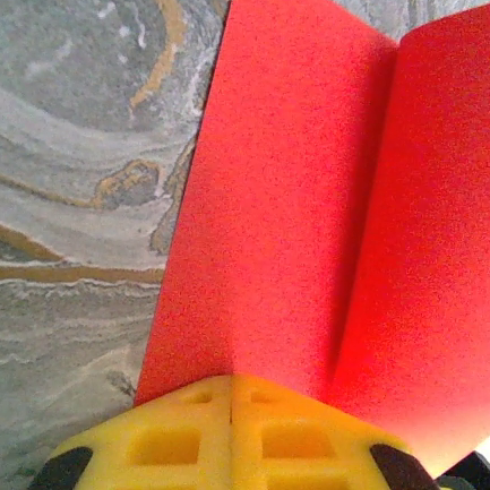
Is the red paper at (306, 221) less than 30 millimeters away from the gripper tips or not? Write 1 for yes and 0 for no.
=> 0
